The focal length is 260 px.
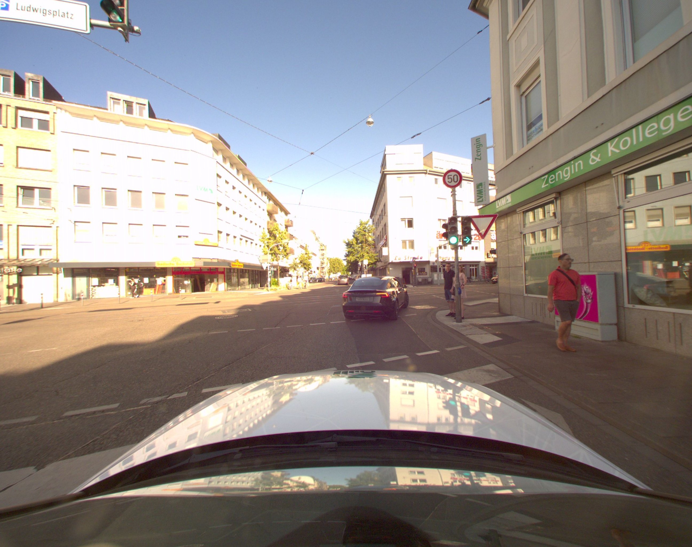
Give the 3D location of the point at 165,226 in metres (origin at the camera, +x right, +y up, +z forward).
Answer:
(-17.55, 4.29, 24.54)

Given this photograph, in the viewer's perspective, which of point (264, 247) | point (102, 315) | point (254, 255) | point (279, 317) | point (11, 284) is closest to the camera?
point (279, 317)

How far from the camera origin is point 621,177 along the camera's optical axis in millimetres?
4853

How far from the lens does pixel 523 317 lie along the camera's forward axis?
25.2ft

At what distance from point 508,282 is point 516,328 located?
2.54 m

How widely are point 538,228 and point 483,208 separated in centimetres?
237

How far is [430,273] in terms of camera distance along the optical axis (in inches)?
1454

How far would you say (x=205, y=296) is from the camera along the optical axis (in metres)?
23.2

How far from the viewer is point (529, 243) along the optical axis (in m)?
7.66

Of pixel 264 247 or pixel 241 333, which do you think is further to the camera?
pixel 264 247

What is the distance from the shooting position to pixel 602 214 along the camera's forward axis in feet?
17.2

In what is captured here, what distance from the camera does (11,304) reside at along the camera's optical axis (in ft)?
66.9

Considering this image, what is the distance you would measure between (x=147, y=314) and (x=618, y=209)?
1547cm

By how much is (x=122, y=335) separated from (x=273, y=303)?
791cm

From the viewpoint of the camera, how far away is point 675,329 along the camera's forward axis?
4.09m

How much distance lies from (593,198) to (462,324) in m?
3.97

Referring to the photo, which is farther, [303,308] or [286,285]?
[286,285]

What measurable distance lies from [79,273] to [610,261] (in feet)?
108

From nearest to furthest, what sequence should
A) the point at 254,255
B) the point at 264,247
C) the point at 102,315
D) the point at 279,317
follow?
the point at 279,317, the point at 102,315, the point at 264,247, the point at 254,255

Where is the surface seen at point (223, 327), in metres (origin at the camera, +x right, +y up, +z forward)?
(-3.72, -1.62, 7.58)

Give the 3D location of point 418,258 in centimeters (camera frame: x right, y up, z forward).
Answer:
(914, 183, 3512)

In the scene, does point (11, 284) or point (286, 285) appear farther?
point (286, 285)

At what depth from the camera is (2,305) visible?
20.4 metres
